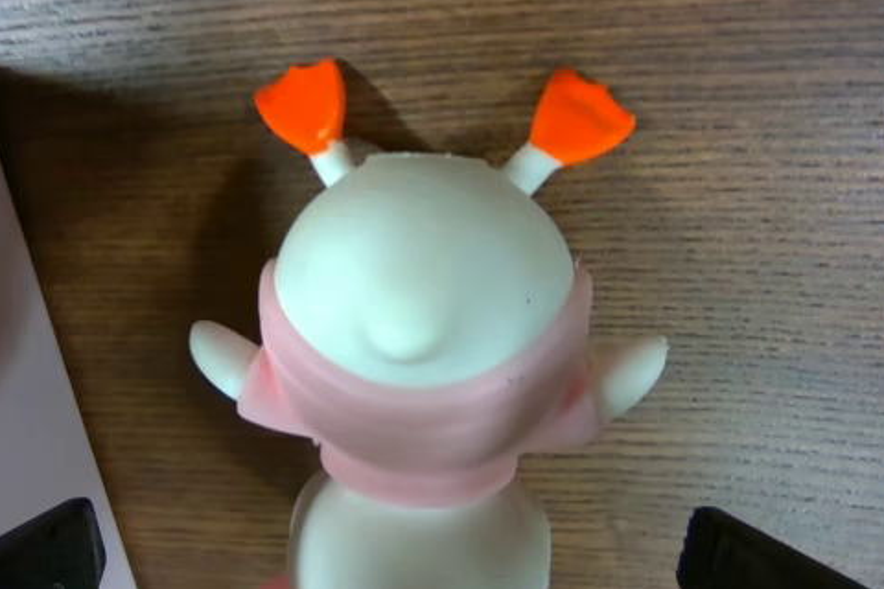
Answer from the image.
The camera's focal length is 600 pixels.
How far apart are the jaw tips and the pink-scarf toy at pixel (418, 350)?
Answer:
About 0.035 m.
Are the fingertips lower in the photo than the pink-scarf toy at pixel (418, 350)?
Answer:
Yes.
